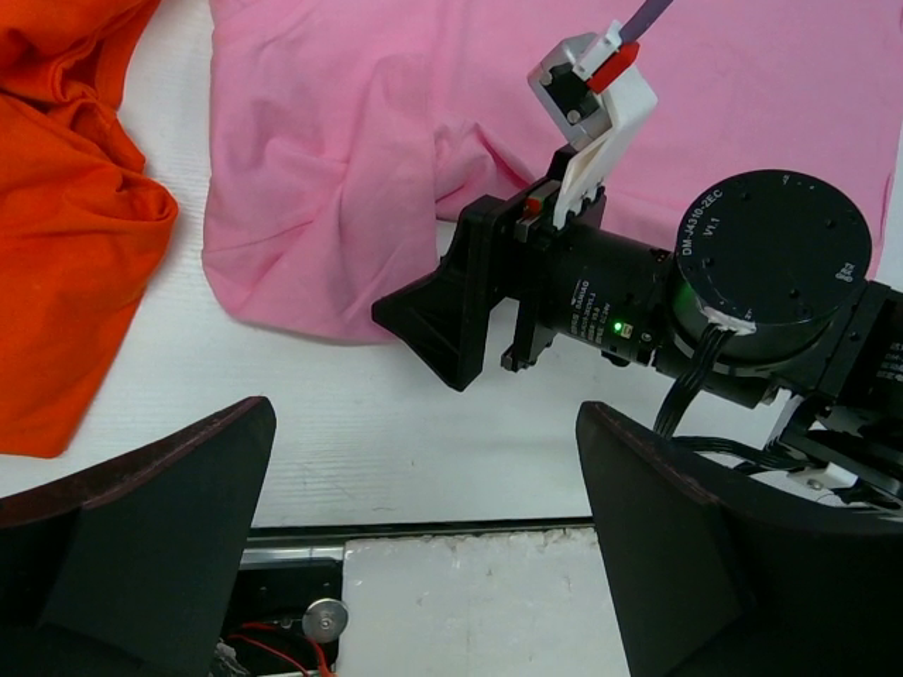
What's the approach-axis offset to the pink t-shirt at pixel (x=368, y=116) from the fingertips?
0.241 meters

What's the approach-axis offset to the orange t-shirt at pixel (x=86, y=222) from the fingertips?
0.141 meters

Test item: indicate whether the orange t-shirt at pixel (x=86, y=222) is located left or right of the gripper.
left

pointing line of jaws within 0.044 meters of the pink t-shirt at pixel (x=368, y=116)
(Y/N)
N

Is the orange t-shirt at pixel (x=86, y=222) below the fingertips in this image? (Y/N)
N

